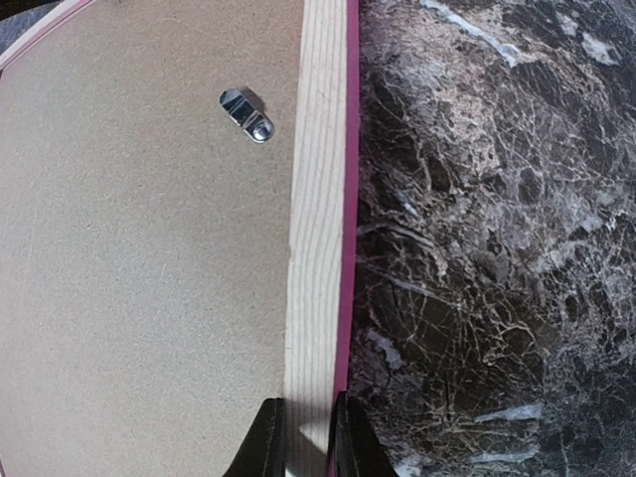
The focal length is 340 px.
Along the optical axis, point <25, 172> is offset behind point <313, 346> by 7.1 cm.
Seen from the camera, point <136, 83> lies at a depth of 13.4 cm.
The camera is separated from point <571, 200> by 8.3 cm.
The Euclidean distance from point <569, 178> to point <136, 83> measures 17.7 cm.
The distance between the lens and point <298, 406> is 8.6 cm.
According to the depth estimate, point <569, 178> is 8.3 cm from the camera.
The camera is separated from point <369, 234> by 10.3 cm.
